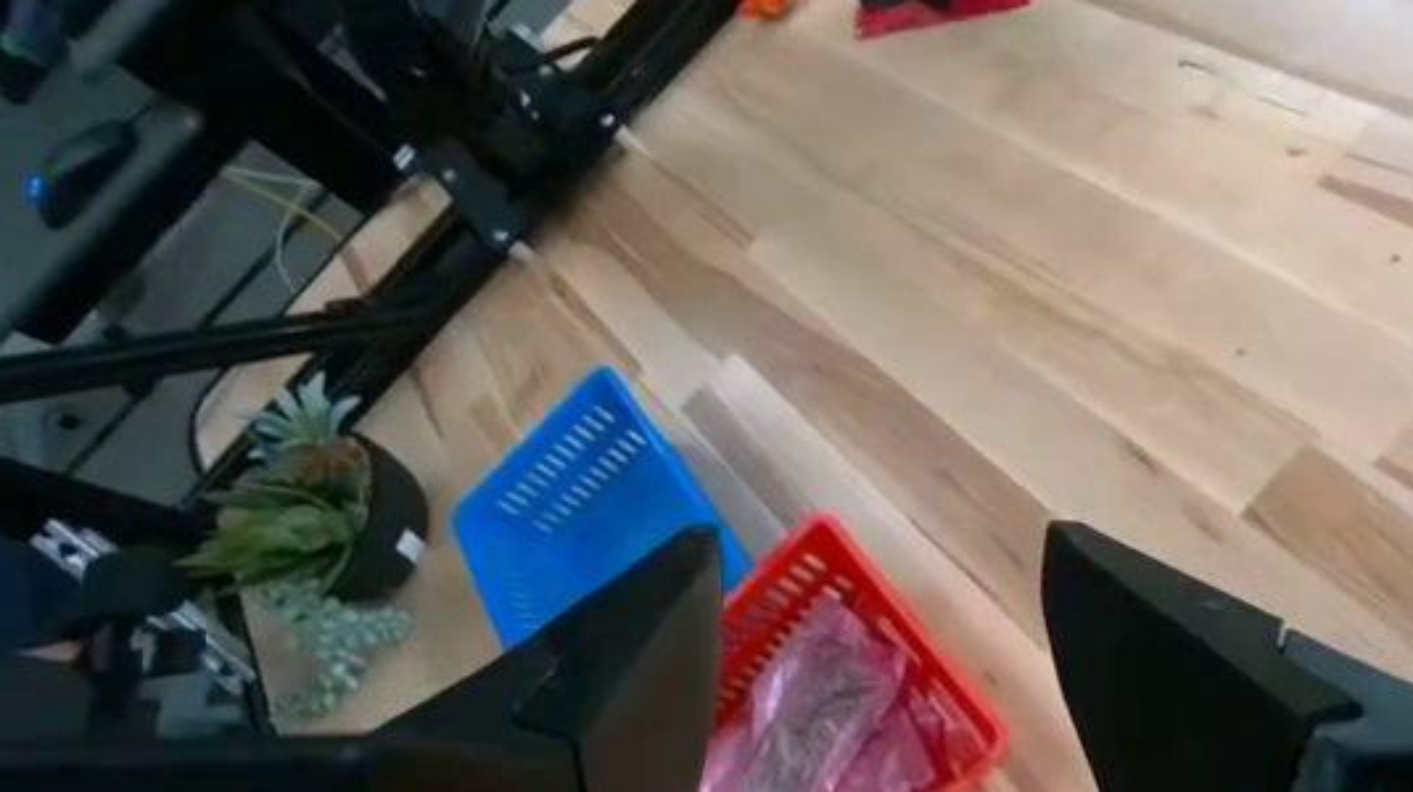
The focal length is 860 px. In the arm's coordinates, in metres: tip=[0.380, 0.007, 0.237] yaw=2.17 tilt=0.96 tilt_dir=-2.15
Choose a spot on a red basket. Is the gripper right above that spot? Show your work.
Red basket: at (817, 566)
Where the gripper would land: (1183, 765)
Error right in the image ≈ -0.120 m
Error up in the image ≈ 0.078 m
Image right, in the arm's axes = (cos(yaw), sin(yaw)) = (cos(2.17), sin(2.17)) = (-0.564, 0.826)
Image up, in the arm's axes = (-sin(yaw), cos(yaw)) = (-0.826, -0.564)
Move = error right × image right + error up × image up = -0.120 × (-0.564, 0.826) + 0.078 × (-0.826, -0.564) = (0.003, -0.143) m
Target = tip + move = (0.380, 0.007) + (0.003, -0.143) = (0.383, -0.136) m
Length of the move = √(0.003² + (-0.143)²) = 0.143 m
Lined up (within 0.02 m)? 0.143 ≥ 0.02, so no
